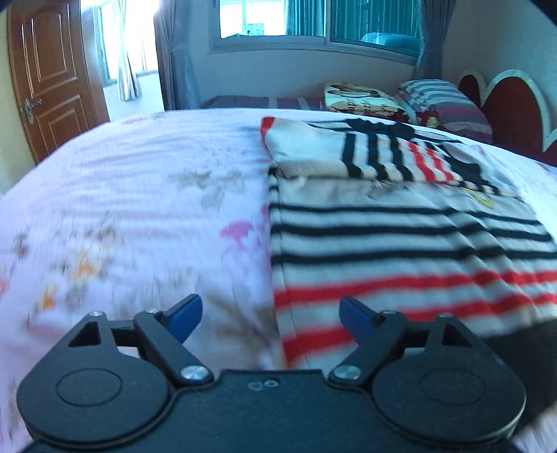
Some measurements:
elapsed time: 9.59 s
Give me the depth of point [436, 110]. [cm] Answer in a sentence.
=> It's 111.6 cm away.
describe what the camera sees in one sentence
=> A black gripper with blue-tipped fingers is in front of a bed with a pale floral sheet and a white cloth with black and red stripes partly folded on it, in a room with a wooden door and a window.
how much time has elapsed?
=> 9.59 s
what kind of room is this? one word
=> Bedroom
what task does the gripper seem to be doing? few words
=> Folding a striped cloth
